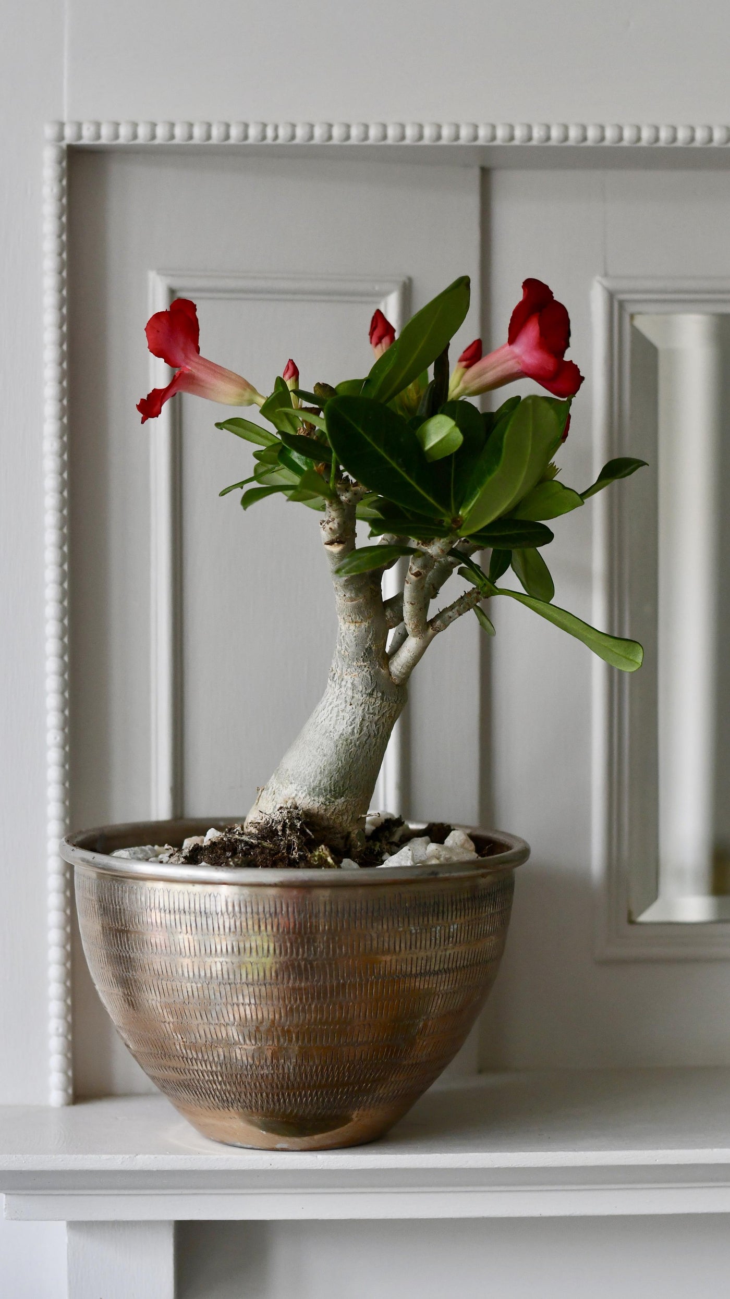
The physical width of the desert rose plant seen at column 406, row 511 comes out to 27.0 centimeters.
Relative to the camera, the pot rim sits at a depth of 75.4 centimeters.
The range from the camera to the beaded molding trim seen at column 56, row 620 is 92.7 centimeters.
